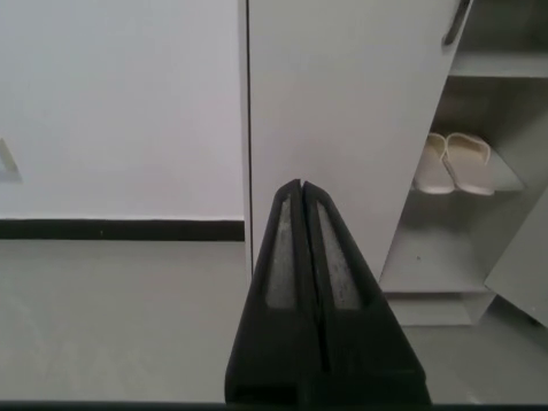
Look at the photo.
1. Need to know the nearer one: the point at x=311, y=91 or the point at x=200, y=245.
The point at x=311, y=91
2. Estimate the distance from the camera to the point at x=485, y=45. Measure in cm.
65.2cm
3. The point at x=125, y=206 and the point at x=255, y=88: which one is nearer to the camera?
The point at x=255, y=88
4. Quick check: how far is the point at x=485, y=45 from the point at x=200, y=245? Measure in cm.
80.3cm
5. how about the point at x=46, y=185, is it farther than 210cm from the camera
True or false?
False
